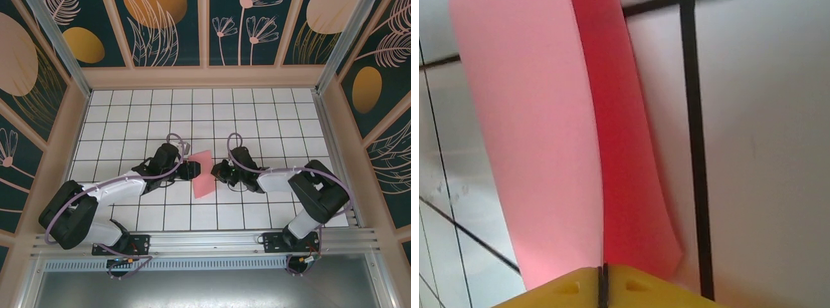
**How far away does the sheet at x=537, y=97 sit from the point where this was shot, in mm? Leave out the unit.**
127

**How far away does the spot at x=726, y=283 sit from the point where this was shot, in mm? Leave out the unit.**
90

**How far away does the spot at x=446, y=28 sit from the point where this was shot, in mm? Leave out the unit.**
184

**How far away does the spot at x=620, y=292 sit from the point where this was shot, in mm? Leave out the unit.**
76

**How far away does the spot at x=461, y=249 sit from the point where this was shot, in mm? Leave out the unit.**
250

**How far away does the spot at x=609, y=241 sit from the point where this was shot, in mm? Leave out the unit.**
115

